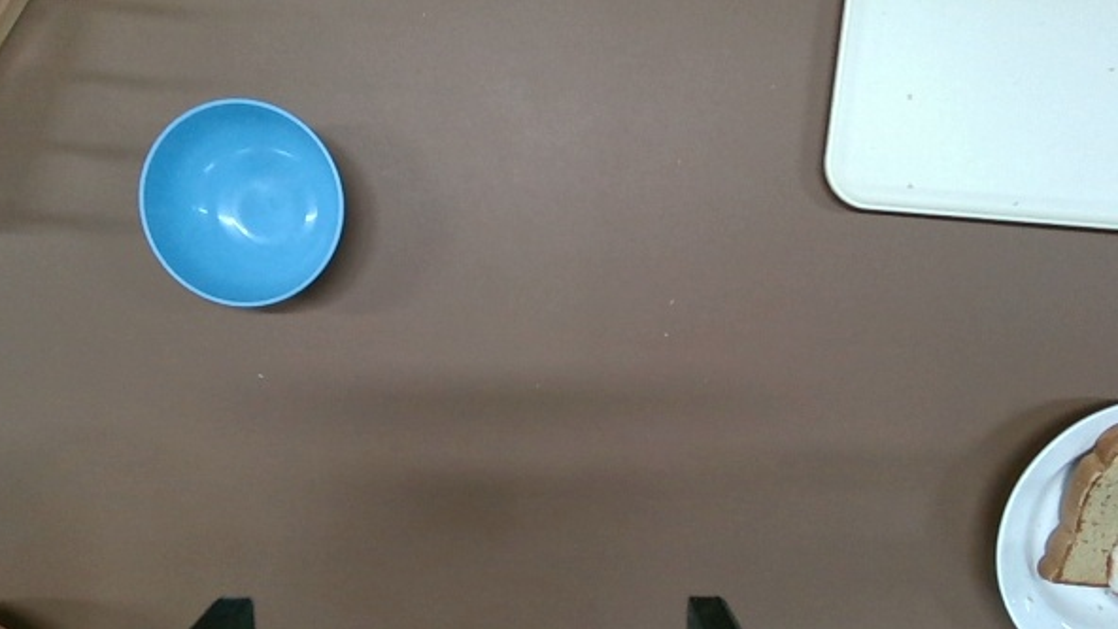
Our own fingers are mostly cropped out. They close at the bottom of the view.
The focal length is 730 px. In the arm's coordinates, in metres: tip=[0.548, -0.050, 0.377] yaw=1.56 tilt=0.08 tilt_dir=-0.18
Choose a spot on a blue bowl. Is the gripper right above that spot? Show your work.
Blue bowl: at (242, 204)
Where the gripper would land: (512, 334)
Gap right in the image ≈ -0.191 m
Gap up in the image ≈ 0.099 m
Image right, in the arm's axes = (cos(yaw), sin(yaw)) = (cos(1.56), sin(1.56)) = (0.011, 1.000)
Image up, in the arm's axes = (-sin(yaw), cos(yaw)) = (-1.000, 0.011)
Move = gap right * image right + gap up * image up = -0.191 * (0.011, 1.000) + 0.099 * (-1.000, 0.011) = (-0.101, -0.190) m
Target = tip + move = (0.548, -0.050) + (-0.101, -0.190) = (0.447, -0.240) m
Distance to move = sqrt((-0.101)^2 + (-0.190)^2) = 0.215 m
Lined up (within 0.02 m)? 0.215 >= 0.02, so no
